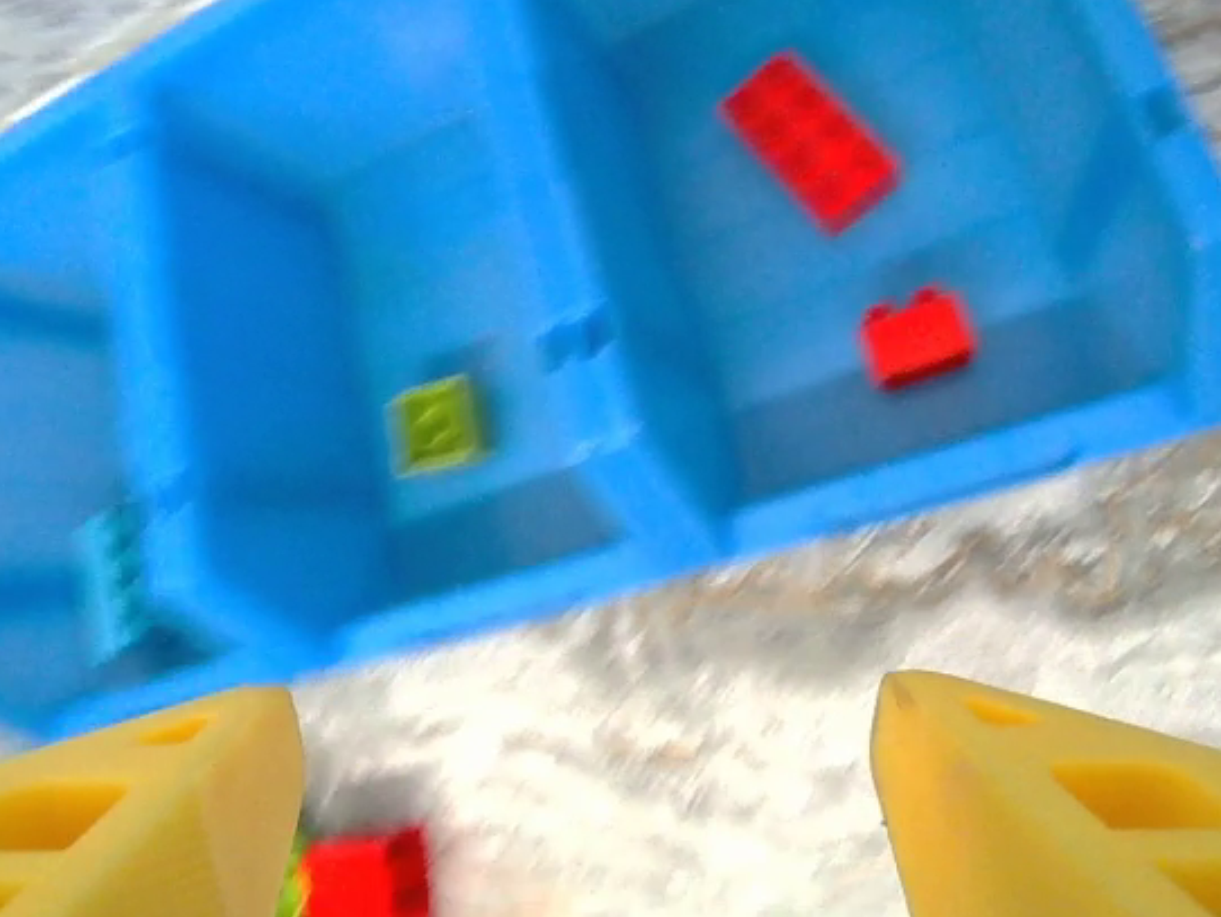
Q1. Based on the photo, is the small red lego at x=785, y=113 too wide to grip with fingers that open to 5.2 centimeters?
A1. No

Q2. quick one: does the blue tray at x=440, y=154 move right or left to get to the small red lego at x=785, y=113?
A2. Right

